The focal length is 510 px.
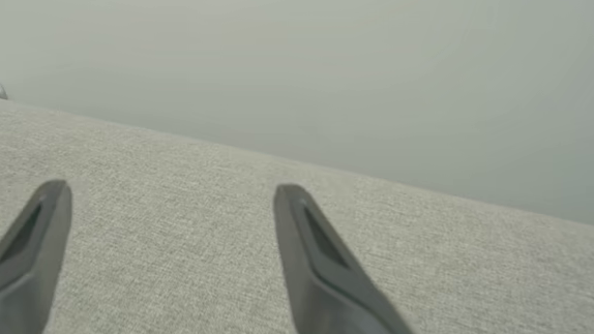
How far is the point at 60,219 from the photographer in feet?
0.301

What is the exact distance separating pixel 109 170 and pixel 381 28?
312mm

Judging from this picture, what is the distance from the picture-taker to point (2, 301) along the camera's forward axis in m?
0.070

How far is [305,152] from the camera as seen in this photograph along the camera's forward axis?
59.4cm

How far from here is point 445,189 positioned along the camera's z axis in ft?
1.855

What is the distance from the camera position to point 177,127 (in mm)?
632

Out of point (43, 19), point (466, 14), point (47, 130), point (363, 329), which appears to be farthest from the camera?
point (43, 19)

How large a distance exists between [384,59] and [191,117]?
232mm

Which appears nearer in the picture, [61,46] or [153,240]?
[153,240]

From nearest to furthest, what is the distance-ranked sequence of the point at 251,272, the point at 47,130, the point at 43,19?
the point at 251,272
the point at 47,130
the point at 43,19

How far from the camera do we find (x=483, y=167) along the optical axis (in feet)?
1.791

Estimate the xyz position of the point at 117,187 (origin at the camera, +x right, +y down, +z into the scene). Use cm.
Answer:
(-10.2, 1.3, 28.2)

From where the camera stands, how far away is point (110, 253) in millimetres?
231

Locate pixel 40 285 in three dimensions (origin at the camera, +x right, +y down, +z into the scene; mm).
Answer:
(-42, 20, 78)

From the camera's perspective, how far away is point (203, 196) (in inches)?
11.35

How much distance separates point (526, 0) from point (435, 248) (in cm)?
28.2

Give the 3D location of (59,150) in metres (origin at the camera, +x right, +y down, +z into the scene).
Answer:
(-0.157, -0.010, 0.316)

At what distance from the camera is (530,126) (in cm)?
51.6

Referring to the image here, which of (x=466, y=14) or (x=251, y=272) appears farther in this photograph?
(x=466, y=14)

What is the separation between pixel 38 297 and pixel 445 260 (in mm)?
226

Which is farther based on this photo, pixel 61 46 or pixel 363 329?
pixel 61 46

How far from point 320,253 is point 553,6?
446mm
